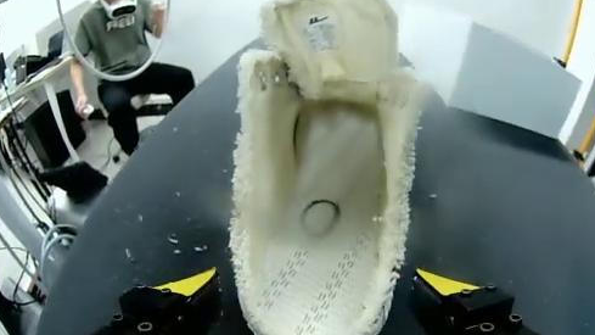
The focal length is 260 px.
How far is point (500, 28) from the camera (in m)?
0.99
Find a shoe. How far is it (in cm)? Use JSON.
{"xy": [320, 213], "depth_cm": 15.9}
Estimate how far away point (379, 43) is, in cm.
14.8
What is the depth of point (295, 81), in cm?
16.0
